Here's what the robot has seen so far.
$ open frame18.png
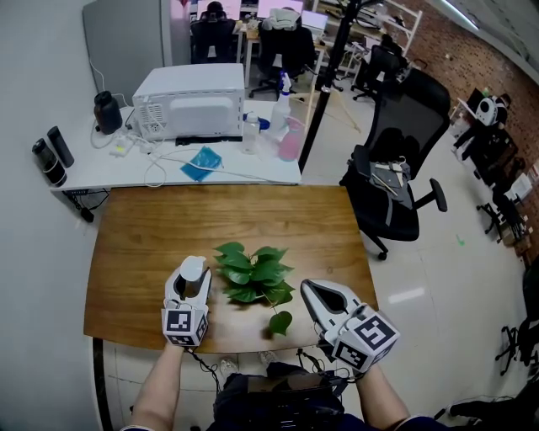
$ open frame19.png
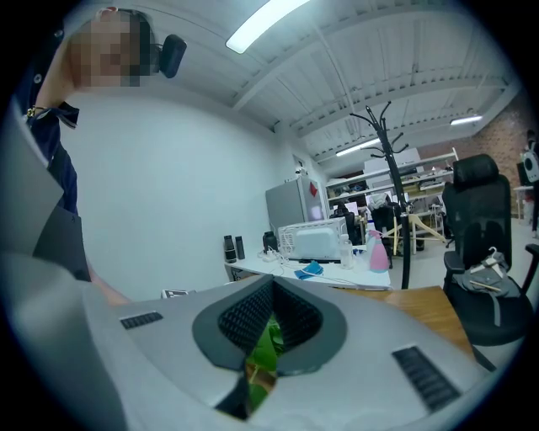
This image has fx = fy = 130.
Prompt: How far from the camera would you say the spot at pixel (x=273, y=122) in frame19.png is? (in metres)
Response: 2.06 m.

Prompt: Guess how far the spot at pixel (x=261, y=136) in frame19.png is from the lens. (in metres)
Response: 1.79 m.

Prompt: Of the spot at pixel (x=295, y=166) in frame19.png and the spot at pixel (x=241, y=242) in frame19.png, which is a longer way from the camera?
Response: The spot at pixel (x=295, y=166) in frame19.png.

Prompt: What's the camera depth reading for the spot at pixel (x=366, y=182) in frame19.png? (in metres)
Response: 3.40 m.

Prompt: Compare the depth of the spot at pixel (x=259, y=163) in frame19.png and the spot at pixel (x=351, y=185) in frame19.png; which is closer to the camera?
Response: The spot at pixel (x=259, y=163) in frame19.png.

